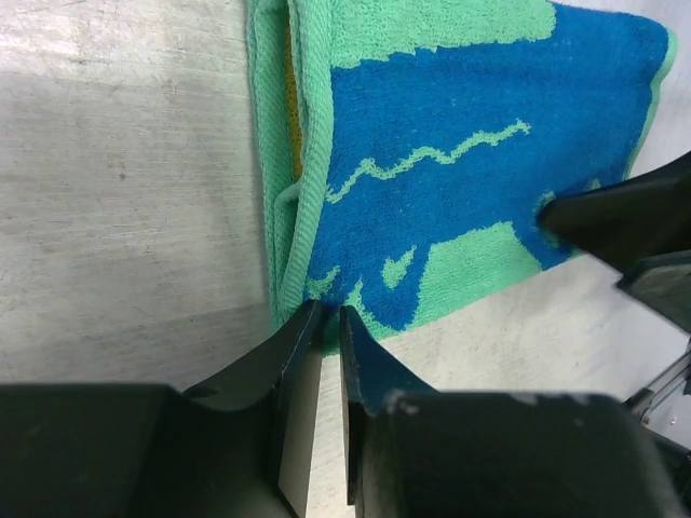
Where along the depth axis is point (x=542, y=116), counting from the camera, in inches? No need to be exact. around 8 inches
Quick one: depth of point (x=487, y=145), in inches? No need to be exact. around 7 inches
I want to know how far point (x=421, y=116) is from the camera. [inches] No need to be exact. around 6 inches
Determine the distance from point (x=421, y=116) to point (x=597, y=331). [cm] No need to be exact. around 29 centimetres
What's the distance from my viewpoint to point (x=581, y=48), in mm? around 198 millimetres
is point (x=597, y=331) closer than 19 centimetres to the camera no
